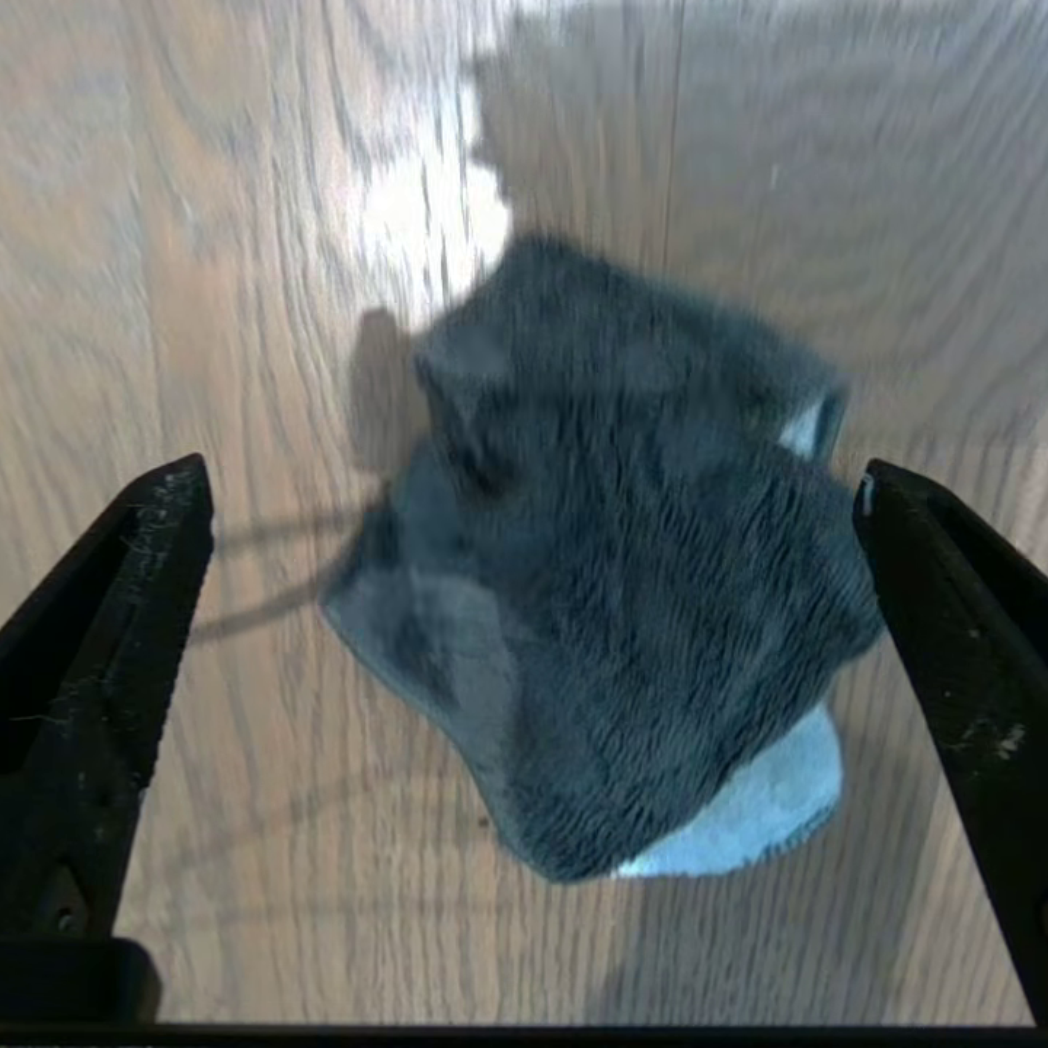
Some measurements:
> Tell me how wide the dark fuzzy cloth is. A rough figure will do.
roughly 0.12 meters
